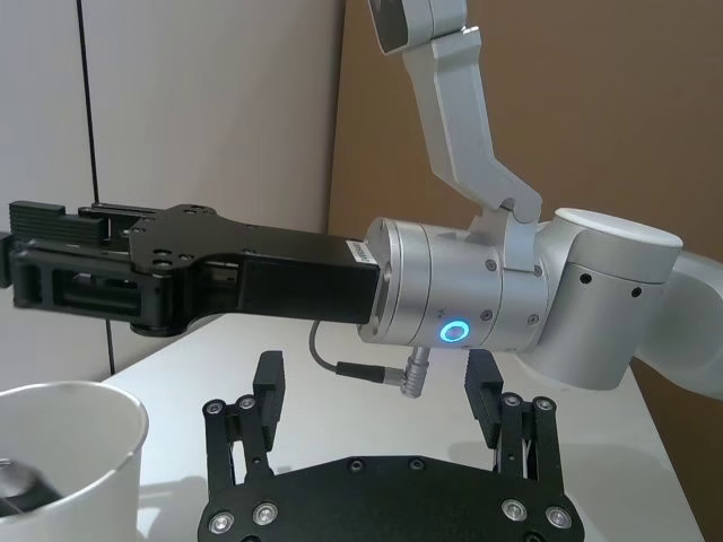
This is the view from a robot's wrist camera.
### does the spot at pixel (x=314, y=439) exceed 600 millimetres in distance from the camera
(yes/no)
No

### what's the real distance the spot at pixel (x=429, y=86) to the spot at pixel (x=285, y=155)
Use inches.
Approximately 20.5 inches

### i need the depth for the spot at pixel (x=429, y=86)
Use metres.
Approximately 0.173 metres

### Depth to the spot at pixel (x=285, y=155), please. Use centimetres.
Approximately 66.3 centimetres

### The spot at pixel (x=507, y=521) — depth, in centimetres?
Approximately 11.4 centimetres

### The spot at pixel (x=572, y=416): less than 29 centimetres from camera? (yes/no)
No

